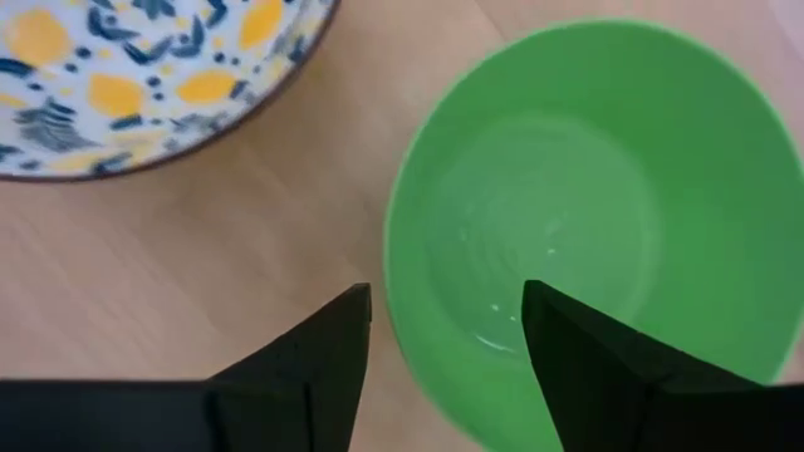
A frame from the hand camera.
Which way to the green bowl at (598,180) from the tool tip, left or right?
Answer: Right, I think.
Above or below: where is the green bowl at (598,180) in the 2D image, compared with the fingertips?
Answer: In the 2D image, the green bowl at (598,180) is above the fingertips.
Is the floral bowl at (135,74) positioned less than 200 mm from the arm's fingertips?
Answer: yes
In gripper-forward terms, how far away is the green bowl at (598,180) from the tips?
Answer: Close to 6.0 cm.
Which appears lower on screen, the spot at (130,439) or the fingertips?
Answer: The spot at (130,439) is lower in the photo.
